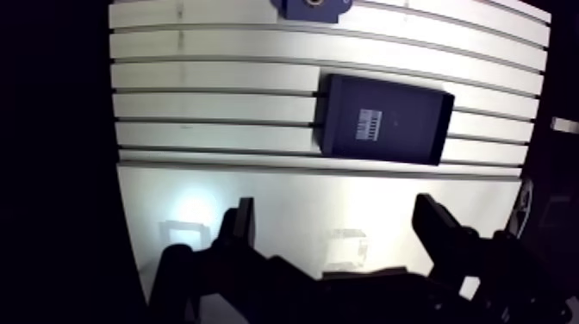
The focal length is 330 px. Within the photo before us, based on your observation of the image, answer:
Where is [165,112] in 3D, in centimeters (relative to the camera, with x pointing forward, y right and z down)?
(50.8, -17.9, -8.5)

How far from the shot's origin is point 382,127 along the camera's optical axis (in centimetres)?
51.7

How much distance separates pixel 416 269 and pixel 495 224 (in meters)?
0.204

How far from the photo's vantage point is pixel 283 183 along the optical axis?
1.801ft

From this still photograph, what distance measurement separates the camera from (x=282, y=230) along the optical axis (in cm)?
58.5

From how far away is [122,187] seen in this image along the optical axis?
21.53 inches

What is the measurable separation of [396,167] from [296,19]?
0.302 meters

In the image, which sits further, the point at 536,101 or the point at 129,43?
the point at 536,101

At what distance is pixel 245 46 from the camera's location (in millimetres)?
470

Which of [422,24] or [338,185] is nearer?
[422,24]

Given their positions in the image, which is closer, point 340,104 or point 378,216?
point 340,104

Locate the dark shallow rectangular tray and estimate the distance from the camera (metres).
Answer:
[413, 129], 0.519 metres

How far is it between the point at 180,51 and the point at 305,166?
275mm

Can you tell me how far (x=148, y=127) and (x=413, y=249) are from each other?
1.798 feet

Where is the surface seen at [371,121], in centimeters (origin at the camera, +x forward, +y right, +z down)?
(51.3, 15.2, -7.0)

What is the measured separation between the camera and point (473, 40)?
46.0cm

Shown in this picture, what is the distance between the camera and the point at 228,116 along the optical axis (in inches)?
20.23

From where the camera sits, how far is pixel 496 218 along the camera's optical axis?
1.929 ft
